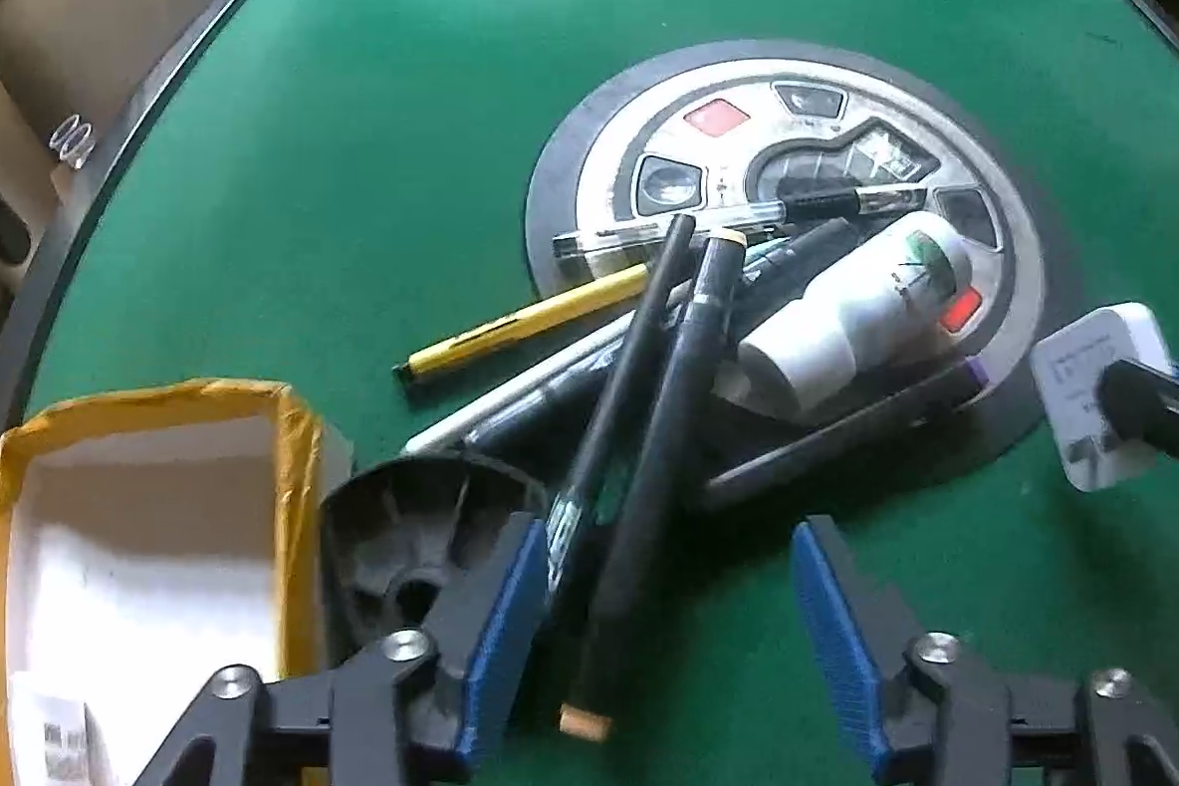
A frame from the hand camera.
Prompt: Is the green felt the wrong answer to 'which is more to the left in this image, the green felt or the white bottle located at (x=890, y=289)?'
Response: no

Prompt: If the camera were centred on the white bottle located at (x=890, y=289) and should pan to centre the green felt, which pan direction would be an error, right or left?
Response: right

